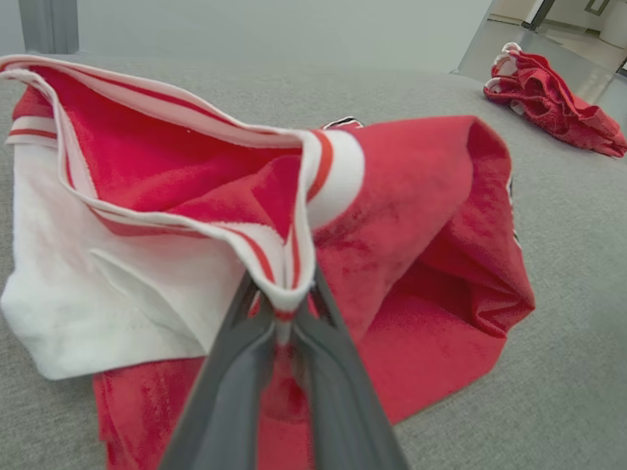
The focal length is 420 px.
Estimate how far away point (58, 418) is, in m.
0.136
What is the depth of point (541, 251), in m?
0.281
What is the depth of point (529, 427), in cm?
18.7
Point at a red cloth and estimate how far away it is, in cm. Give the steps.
Location: (526, 86)
Opposite edges: (493, 65), (626, 141)
Size in the image = sqrt((626 - 493)^2 + (141 - 65)^2) = 153 px
Physical size ≈ 17.2 cm
Distance from the camera = focal length * physical size / size in the image = 420 * 17.2 / 153 = 47.2 cm
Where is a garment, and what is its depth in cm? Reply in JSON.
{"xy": [372, 201], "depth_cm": 12.2}
